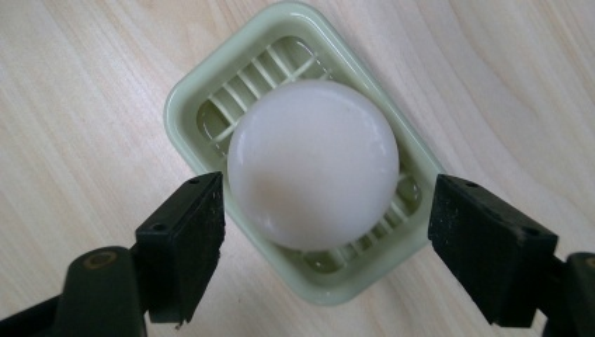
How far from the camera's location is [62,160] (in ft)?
0.558

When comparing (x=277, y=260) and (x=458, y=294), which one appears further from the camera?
(x=458, y=294)

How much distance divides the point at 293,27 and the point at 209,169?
7.0 centimetres

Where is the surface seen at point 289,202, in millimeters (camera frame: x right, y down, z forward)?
(-3, 13, 112)

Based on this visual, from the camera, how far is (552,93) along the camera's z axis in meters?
0.151

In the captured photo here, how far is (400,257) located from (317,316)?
6.7 cm

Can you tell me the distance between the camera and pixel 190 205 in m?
0.076

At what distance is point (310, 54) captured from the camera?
0.147m

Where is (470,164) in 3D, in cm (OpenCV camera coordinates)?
(9.0, -0.2, 15.8)

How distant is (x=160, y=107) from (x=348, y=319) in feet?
0.513

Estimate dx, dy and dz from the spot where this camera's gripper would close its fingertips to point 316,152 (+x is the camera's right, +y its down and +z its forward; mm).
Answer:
(-2, -12, -4)

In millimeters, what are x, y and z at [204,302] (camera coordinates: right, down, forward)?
(-53, 77, 174)

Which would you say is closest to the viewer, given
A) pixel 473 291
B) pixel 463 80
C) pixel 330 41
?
pixel 473 291

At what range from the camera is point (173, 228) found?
2.61 inches

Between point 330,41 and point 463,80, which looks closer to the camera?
point 330,41

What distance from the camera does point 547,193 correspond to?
15.7 centimetres

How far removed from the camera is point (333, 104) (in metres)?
0.107

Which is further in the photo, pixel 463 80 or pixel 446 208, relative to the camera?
pixel 463 80

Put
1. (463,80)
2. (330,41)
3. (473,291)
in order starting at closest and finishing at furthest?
1. (473,291)
2. (330,41)
3. (463,80)

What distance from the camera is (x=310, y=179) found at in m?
0.110

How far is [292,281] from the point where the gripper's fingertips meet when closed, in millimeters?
53

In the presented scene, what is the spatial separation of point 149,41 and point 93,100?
0.045 m

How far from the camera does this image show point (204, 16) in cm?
15.7

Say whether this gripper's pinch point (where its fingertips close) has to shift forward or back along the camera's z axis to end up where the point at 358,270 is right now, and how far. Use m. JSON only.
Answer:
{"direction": "forward", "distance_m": 0.025}

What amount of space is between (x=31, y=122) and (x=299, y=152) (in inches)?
6.37

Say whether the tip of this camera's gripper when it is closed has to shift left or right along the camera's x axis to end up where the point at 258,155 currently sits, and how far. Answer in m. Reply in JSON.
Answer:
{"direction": "left", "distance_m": 0.023}
